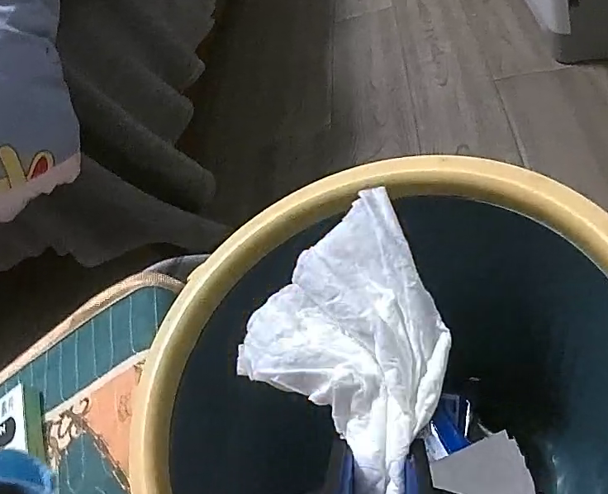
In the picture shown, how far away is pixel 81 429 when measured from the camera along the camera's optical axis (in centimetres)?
29.7

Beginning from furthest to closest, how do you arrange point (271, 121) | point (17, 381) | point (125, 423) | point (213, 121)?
point (213, 121) > point (271, 121) > point (17, 381) > point (125, 423)

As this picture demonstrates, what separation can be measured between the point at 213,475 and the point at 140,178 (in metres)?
0.380

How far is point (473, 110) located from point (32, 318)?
0.780m

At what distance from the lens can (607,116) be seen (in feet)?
1.786

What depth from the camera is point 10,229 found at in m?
0.542

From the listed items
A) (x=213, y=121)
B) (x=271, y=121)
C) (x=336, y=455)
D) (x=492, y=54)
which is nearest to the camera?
(x=336, y=455)

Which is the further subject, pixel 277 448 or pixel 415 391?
pixel 277 448

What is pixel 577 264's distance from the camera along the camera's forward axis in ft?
0.693

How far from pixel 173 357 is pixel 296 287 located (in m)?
0.155

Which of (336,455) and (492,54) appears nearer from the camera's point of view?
(336,455)

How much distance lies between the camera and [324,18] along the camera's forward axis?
938 millimetres

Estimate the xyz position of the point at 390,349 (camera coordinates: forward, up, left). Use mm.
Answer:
(108, -22, -19)

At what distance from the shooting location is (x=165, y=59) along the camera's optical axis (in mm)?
650

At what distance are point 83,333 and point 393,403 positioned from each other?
29.7cm

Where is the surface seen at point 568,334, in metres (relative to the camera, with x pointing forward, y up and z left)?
(0.258, -0.046, -0.150)

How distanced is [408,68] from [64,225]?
0.529 m

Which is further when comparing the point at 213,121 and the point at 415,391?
the point at 213,121

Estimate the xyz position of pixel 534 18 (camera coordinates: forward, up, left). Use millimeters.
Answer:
(707, 388, -352)

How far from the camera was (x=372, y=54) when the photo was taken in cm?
79.4

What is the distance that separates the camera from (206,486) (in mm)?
242

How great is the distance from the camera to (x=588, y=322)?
8.89 inches

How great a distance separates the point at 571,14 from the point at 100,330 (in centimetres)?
64.5
